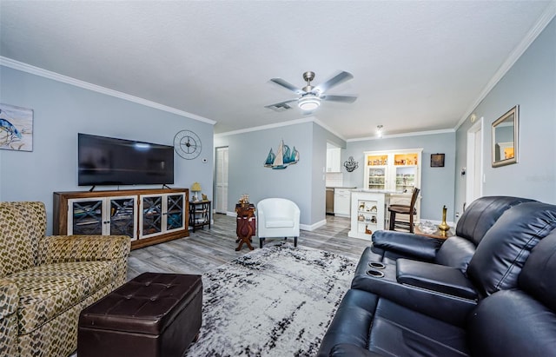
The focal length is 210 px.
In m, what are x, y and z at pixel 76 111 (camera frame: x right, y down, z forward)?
(-2.87, -0.95, 2.94)

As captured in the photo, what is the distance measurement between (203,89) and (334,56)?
1.95 m

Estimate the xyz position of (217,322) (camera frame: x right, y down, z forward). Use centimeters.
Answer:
(-48, 115, 165)

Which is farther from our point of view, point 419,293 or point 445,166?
point 445,166

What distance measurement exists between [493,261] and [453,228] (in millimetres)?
4793

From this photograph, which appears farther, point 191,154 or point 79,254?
point 191,154

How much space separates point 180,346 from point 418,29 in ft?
9.75

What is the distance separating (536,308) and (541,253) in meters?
0.28

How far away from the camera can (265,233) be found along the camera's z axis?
10.9 feet

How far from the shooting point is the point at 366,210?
410 cm

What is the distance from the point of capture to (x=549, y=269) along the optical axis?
30.4 inches

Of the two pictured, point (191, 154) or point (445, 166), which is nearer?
point (191, 154)

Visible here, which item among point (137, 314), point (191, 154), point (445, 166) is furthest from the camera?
point (445, 166)

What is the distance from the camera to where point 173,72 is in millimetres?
2615

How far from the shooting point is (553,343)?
598 millimetres

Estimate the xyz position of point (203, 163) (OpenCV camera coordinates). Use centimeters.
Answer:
(-168, -33, 468)

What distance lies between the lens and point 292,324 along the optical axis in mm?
1648

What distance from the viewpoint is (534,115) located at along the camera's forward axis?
1.74 m

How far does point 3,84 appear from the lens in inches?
95.0

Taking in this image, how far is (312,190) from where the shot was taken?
4473mm

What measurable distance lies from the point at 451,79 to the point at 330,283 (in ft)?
9.71

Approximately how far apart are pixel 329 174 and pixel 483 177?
165 inches

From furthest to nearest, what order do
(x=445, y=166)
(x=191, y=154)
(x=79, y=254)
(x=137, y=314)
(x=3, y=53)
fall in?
(x=445, y=166) → (x=191, y=154) → (x=3, y=53) → (x=79, y=254) → (x=137, y=314)
